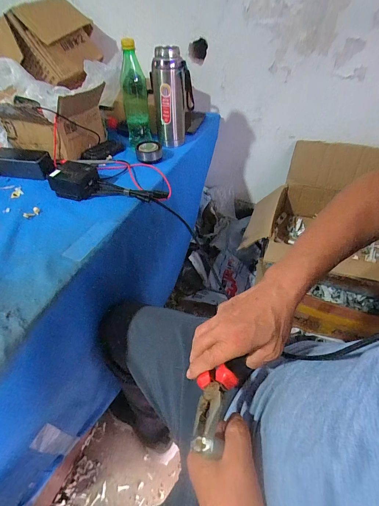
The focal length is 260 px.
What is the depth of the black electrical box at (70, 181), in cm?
57.8
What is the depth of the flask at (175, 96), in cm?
69.4
